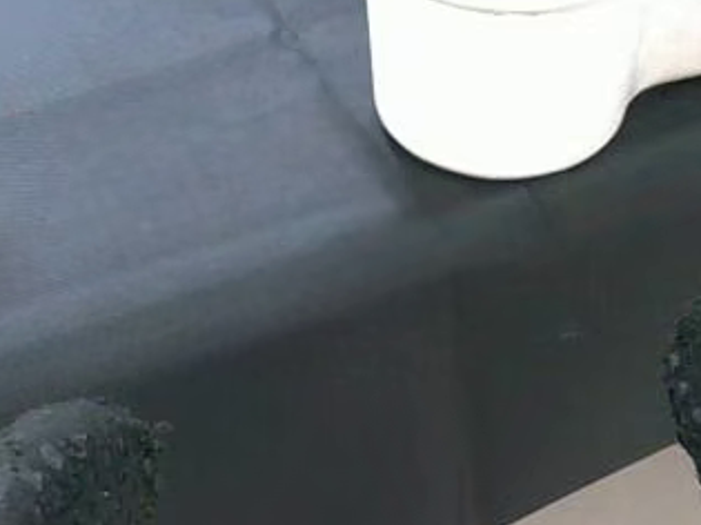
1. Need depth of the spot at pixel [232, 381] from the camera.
~21.2 cm.
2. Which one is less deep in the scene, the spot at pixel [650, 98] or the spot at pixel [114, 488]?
The spot at pixel [114, 488].
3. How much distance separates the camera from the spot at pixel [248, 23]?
~29.6 cm.
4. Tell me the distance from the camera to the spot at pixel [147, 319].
~20.4 cm.
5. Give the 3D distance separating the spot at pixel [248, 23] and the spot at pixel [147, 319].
~12.8 cm.
